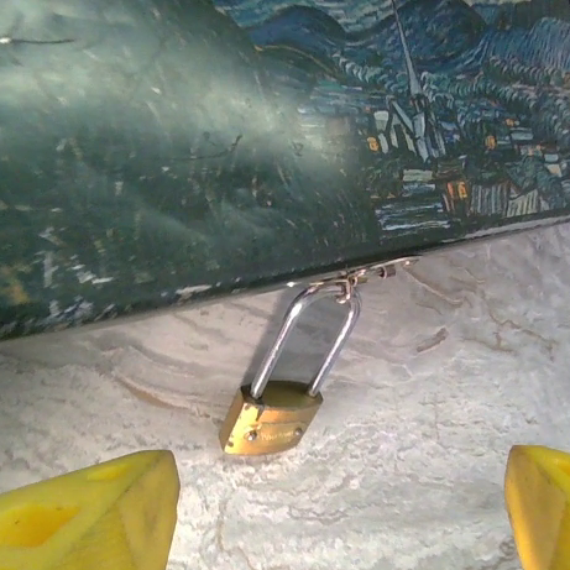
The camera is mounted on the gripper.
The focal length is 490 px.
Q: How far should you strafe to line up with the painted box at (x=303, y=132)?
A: left 0.7 cm
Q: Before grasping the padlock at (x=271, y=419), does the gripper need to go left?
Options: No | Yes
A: Yes
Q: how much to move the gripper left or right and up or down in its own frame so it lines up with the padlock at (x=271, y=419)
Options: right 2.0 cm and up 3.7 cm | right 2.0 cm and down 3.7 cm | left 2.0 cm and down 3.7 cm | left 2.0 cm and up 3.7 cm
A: left 2.0 cm and down 3.7 cm
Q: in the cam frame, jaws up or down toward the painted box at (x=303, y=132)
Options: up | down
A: up
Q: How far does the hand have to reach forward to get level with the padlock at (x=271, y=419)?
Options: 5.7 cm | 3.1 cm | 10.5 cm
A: 5.7 cm
